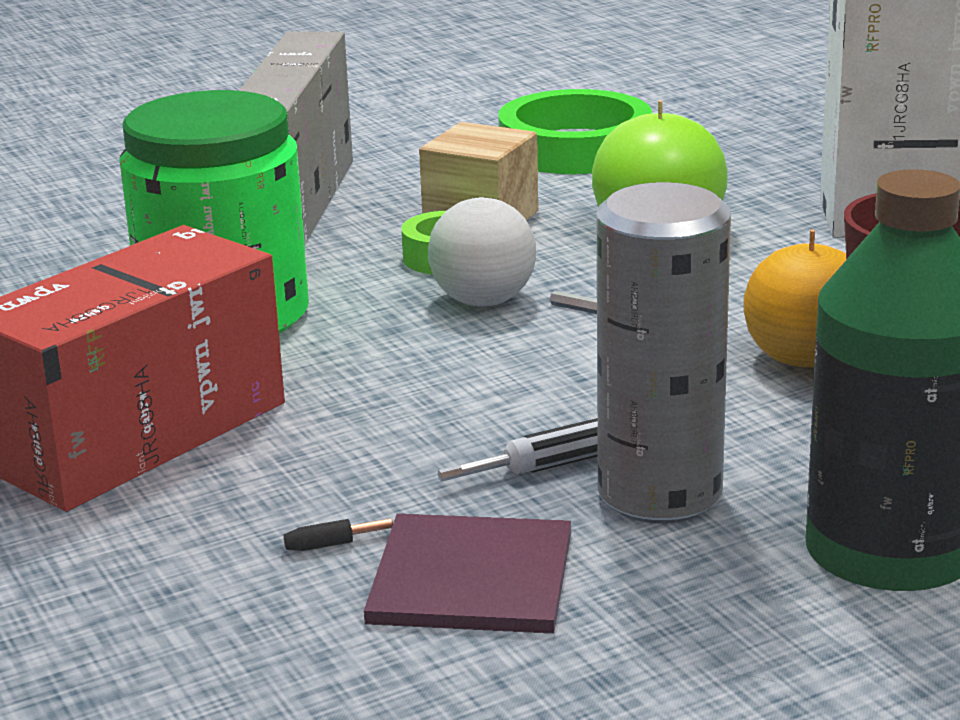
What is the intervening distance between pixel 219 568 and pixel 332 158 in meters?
0.426

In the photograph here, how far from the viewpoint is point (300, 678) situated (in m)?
0.677

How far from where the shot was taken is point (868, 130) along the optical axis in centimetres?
101.2

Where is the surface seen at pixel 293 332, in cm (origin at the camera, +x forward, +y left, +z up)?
(95.0, 9.6, 1.4)

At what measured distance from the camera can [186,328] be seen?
81.5cm

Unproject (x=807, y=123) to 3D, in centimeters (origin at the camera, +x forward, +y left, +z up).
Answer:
(122.1, -21.7, 15.7)

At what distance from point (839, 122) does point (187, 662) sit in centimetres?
50.7

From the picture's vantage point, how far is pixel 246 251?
847mm

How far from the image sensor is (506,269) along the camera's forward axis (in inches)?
37.05

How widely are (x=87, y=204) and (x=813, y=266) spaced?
47.7 centimetres

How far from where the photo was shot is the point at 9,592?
2.413 feet

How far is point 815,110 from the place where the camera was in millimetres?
1244

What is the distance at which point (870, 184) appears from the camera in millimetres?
1026

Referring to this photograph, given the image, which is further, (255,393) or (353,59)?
(353,59)

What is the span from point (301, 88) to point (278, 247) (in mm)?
151

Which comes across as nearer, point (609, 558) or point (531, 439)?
point (609, 558)

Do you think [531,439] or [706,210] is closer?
[706,210]
